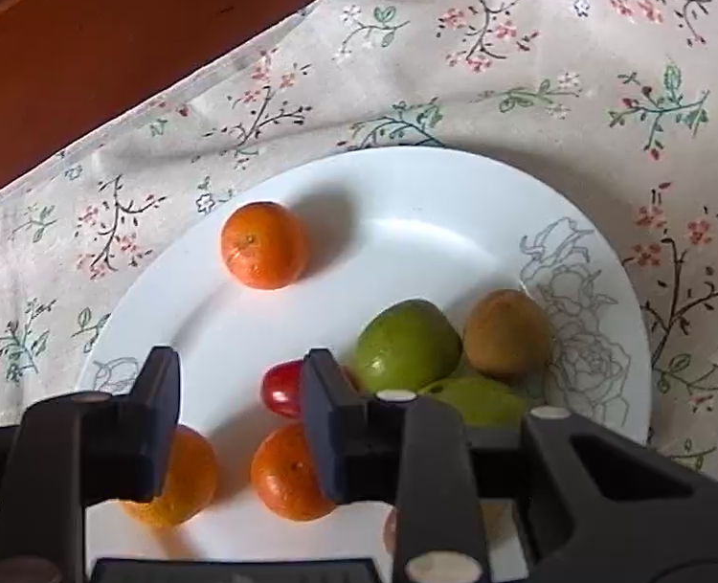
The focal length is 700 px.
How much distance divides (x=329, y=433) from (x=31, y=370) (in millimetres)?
243

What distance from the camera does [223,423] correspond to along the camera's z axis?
246 mm

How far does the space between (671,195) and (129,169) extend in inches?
9.82

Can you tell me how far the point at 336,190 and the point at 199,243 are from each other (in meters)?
0.060

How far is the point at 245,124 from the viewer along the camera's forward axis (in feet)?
1.111

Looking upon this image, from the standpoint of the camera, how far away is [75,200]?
1.118 feet

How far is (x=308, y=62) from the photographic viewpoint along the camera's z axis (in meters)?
0.343

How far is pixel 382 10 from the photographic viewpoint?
0.327 m

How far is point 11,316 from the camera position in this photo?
0.326 metres

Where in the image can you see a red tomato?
(279, 385)

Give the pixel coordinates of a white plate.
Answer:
(435, 196)

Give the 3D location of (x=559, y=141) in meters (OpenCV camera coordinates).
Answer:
(0.078, -0.055, 0.261)

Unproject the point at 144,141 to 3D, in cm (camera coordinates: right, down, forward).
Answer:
(-11.2, -7.8, 35.5)

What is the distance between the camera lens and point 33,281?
333 millimetres

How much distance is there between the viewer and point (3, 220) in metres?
0.359

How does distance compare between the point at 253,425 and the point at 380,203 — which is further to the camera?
the point at 380,203

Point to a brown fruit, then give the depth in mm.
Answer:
(506, 335), 202 mm

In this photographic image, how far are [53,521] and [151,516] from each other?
0.534 ft

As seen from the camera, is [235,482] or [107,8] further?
[107,8]

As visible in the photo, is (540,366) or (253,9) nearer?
(540,366)
